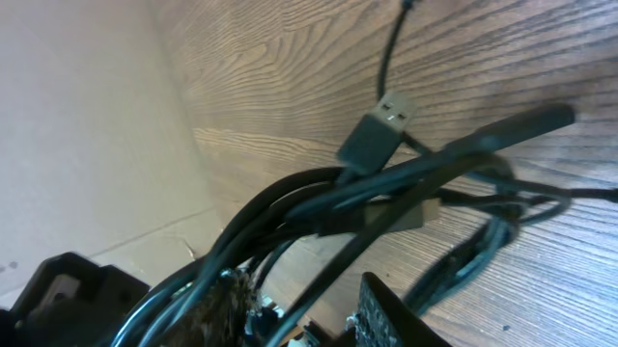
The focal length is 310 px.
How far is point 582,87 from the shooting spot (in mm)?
161

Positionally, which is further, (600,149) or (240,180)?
(240,180)

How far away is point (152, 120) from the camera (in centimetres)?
77.0

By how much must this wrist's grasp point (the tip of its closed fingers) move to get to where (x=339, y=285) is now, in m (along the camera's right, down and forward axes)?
(0.048, 0.130, 0.356)

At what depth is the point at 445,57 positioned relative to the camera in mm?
214

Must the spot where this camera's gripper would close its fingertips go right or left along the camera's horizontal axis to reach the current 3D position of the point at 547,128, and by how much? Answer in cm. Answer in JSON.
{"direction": "right", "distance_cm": 13.8}

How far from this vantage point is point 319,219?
10.4cm

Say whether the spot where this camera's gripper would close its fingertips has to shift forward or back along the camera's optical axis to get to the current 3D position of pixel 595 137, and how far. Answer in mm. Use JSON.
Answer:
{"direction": "forward", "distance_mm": 69}

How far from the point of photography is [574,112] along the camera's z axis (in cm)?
16.7

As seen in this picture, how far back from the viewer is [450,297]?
28.6cm

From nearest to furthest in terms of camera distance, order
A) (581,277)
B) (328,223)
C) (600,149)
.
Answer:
(328,223) < (600,149) < (581,277)

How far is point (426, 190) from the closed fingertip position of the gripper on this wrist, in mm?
51

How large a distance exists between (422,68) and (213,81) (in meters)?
0.44

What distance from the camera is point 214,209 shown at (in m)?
0.89

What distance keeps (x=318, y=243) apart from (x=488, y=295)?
246 millimetres

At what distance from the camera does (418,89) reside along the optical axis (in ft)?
0.78

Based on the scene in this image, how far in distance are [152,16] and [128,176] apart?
38.6cm

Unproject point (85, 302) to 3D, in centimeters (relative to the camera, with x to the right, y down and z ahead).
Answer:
(-9.8, 5.8, 13.8)

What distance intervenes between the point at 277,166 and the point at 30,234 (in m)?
0.59

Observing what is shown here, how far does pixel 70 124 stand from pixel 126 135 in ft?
0.35

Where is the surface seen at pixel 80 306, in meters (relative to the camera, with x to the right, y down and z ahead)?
(-0.096, 0.058, 0.132)

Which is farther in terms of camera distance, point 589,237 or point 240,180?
point 240,180

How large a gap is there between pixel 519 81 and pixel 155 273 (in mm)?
886

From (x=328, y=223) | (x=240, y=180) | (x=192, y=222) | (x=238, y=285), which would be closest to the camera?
(x=238, y=285)

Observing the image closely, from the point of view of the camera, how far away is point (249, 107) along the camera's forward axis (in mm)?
490

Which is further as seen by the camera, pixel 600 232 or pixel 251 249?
pixel 600 232

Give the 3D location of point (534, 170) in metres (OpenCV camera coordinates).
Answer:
(0.142, -0.001, 0.193)
